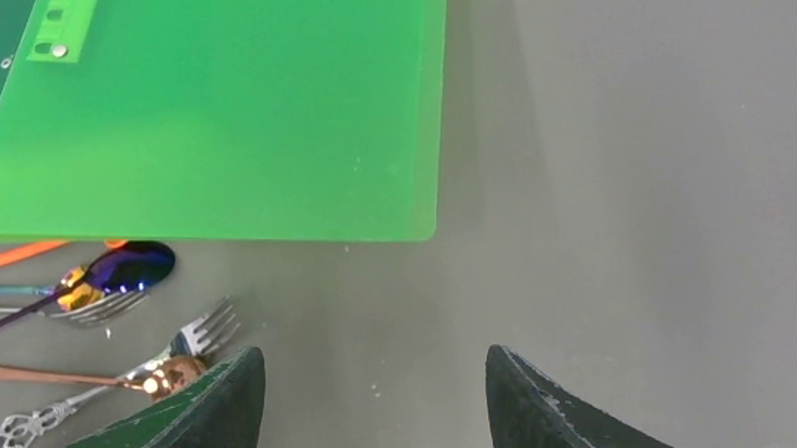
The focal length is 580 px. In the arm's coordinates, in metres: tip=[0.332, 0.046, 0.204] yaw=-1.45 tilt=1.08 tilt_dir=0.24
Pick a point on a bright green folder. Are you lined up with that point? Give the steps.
Bright green folder: pixel (226, 77)
Going straight down, the gripper lands at: (449, 379)
Gap right in the image ≈ -0.106 m
Gap up in the image ≈ 0.151 m
Image right, in the arm's axes = (cos(yaw), sin(yaw)) = (cos(-1.45), sin(-1.45)) = (0.121, -0.993)
Image up, in the arm's axes = (-sin(yaw), cos(yaw)) = (0.993, 0.121)
Move = gap right × image right + gap up × image up = -0.106 × (0.121, -0.993) + 0.151 × (0.993, 0.121) = (0.137, 0.124) m
Target = tip + move = (0.332, 0.046) + (0.137, 0.124) = (0.469, 0.170) m
Length of the move = √(0.137² + 0.124²) = 0.185 m
Lined up (within 0.02 m)? 0.185 ≥ 0.02, so no
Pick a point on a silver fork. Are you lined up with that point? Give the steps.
Silver fork: pixel (205, 334)
Going straight down, the gripper lands at: (449, 379)
Gap right in the image ≈ -0.150 m
Gap up in the image ≈ 0.026 m
Image right, in the arm's axes = (cos(yaw), sin(yaw)) = (cos(-1.45), sin(-1.45)) = (0.121, -0.993)
Image up, in the arm's axes = (-sin(yaw), cos(yaw)) = (0.993, 0.121)
Move = gap right × image right + gap up × image up = -0.150 × (0.121, -0.993) + 0.026 × (0.993, 0.121) = (0.008, 0.152) m
Target = tip + move = (0.332, 0.046) + (0.008, 0.152) = (0.340, 0.198) m
Length of the move = √(0.008² + 0.152²) = 0.152 m
Lined up (within 0.02 m)? 0.152 ≥ 0.02, so no
